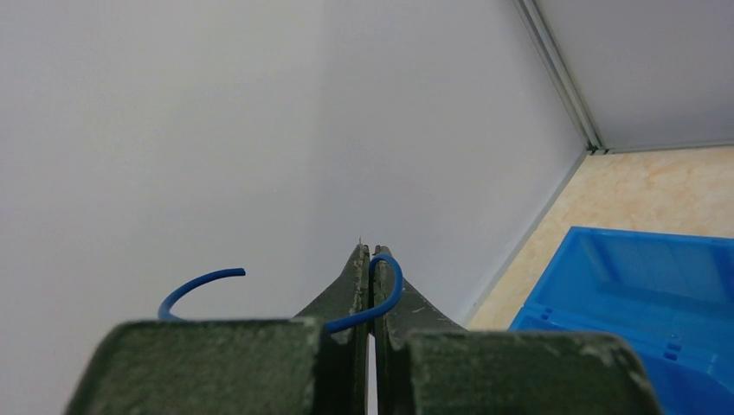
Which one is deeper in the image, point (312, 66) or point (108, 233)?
Point (312, 66).
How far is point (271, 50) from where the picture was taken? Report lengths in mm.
Approximately 529 millimeters.
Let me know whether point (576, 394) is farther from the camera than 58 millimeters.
No.
